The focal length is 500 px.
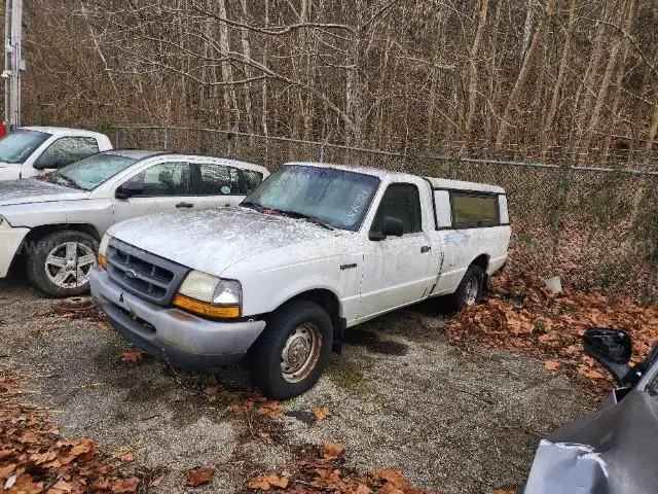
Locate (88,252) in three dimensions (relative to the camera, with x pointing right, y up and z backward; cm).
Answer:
(-272, -6, -564)

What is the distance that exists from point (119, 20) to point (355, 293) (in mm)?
13330

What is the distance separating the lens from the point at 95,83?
17922 millimetres

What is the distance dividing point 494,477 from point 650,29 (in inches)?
579

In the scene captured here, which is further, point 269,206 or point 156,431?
point 269,206

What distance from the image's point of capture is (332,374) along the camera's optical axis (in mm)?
4367

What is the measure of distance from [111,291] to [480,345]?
150 inches

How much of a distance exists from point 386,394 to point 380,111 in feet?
32.8

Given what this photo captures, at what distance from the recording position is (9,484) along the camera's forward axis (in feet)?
8.87

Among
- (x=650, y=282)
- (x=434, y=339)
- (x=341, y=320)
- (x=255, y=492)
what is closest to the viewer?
(x=255, y=492)

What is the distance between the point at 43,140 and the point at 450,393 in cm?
699

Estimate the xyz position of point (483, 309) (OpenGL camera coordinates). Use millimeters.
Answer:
(1995, -802, -6410)

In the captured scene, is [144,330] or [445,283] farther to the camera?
[445,283]

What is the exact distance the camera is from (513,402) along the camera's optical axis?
4.25m

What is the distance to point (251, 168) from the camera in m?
7.13

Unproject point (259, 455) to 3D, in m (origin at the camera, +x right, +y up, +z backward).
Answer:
(-0.45, -1.34, -3.20)

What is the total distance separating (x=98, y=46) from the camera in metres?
16.9

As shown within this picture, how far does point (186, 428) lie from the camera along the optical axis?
11.1 ft

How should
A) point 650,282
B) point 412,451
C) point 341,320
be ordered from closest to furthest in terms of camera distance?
point 412,451 → point 341,320 → point 650,282

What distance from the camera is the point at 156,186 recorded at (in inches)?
242

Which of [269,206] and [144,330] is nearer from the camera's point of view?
[144,330]

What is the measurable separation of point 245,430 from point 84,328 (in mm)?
2284

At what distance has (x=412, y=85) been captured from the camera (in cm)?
1295
